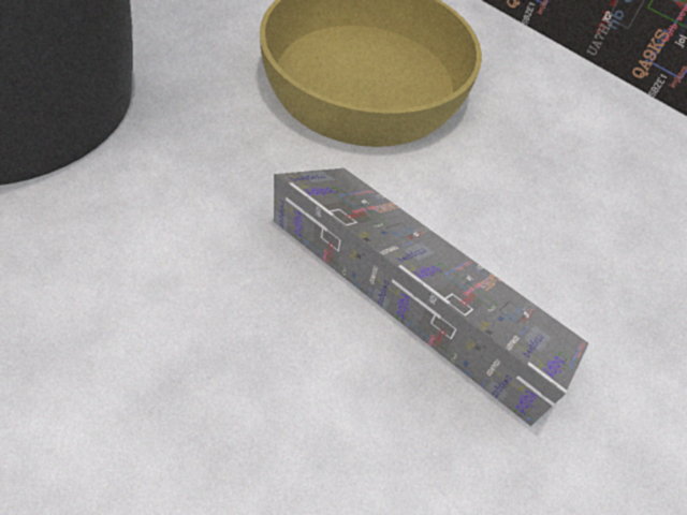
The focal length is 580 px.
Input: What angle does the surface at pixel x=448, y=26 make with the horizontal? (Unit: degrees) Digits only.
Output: 83
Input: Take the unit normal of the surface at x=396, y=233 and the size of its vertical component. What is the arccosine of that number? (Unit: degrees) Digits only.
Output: 33
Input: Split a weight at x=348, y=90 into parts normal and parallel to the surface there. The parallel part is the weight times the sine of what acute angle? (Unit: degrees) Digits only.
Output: 0
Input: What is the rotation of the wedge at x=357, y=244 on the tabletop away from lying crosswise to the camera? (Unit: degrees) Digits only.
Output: 41
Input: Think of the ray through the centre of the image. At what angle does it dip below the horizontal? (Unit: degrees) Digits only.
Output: 54
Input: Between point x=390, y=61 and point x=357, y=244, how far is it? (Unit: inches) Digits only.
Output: 7.1
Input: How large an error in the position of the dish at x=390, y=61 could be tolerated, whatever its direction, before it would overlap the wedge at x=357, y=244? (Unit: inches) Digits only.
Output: 0.7
